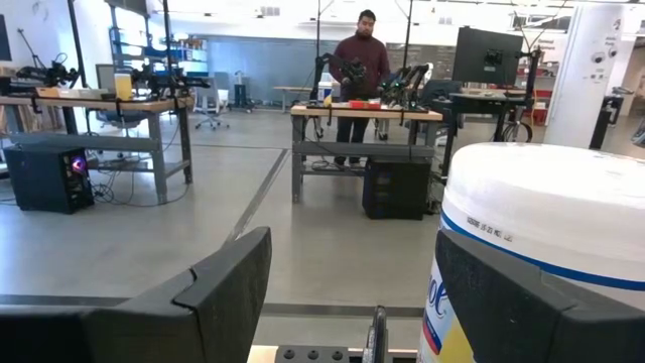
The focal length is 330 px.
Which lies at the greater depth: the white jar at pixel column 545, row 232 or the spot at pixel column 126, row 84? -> The spot at pixel column 126, row 84
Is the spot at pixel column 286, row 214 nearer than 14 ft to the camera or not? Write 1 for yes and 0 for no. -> 1
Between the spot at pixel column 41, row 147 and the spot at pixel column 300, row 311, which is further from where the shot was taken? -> The spot at pixel column 41, row 147
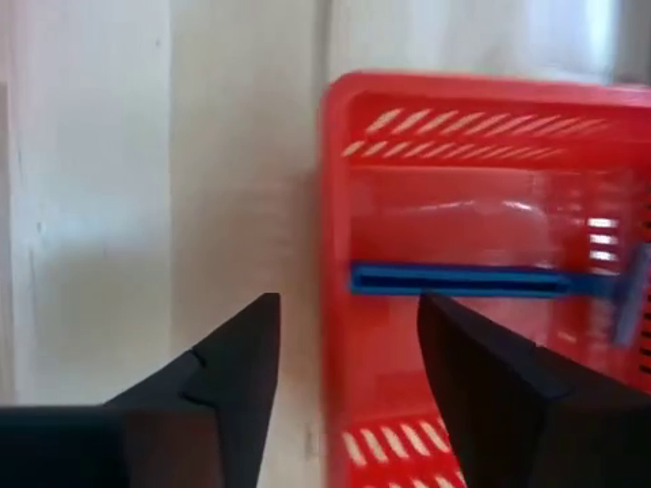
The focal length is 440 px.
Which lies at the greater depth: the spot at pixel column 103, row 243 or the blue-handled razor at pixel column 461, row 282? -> The blue-handled razor at pixel column 461, row 282
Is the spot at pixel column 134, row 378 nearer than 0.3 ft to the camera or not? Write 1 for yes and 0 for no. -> 0
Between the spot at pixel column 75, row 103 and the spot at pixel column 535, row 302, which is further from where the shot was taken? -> The spot at pixel column 535, row 302
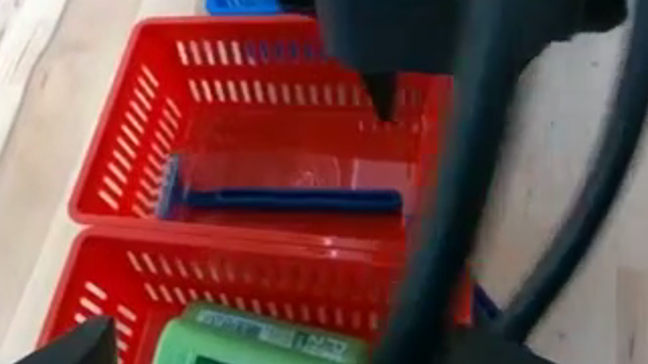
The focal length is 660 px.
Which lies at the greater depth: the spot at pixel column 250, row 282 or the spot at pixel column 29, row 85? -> The spot at pixel column 29, row 85
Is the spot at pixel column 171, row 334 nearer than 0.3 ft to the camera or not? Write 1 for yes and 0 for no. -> 0
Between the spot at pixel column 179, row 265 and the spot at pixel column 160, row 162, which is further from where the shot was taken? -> The spot at pixel column 160, row 162
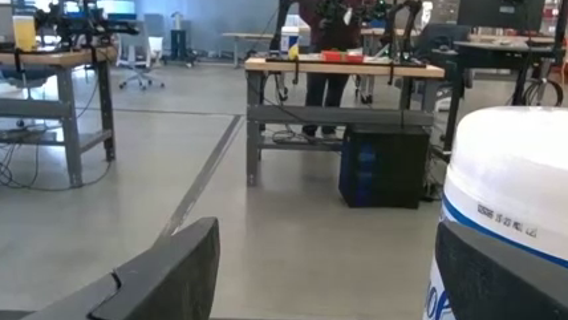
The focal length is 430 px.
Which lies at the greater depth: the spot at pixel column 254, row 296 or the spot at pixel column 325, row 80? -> The spot at pixel column 325, row 80
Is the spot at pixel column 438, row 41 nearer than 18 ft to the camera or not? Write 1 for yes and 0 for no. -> 1
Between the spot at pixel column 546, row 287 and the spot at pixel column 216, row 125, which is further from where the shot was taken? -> The spot at pixel column 216, row 125
